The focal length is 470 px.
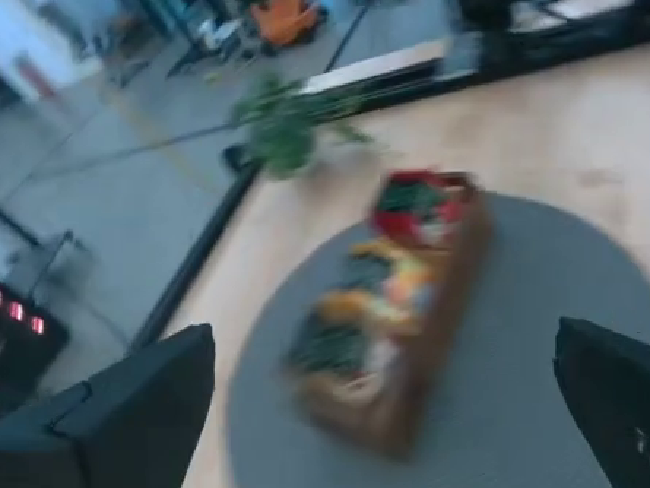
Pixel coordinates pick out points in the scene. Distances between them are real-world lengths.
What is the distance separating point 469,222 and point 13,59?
5.307 m

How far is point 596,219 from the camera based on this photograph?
0.390 metres

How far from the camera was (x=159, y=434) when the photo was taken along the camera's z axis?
8.0cm

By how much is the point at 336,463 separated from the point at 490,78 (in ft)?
1.646

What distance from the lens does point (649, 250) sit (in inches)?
13.70

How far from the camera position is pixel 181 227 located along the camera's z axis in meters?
2.480

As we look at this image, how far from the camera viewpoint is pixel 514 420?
312 mm

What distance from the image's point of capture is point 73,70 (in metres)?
4.547

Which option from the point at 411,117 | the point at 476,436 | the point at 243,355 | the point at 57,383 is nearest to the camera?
the point at 476,436

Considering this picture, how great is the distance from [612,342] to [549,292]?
30.1 cm

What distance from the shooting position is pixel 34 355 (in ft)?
7.259

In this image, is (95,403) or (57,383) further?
(57,383)

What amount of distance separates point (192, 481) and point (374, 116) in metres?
0.520

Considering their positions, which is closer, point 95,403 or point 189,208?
point 95,403

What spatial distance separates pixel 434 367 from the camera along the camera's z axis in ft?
1.205

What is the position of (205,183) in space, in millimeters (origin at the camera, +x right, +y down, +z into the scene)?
(-678, -344, 2710)

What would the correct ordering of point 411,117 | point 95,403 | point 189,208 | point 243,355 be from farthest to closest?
point 189,208 → point 411,117 → point 243,355 → point 95,403

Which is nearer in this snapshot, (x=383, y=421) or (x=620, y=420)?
(x=620, y=420)

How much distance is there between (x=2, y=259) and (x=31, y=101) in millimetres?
2222

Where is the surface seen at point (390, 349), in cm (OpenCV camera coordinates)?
(4.8, 7.7, 34.1)

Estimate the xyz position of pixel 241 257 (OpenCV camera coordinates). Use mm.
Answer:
(-105, 18, 601)

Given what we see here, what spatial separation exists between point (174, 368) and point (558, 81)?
1.920 feet

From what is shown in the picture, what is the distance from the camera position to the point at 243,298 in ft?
1.781
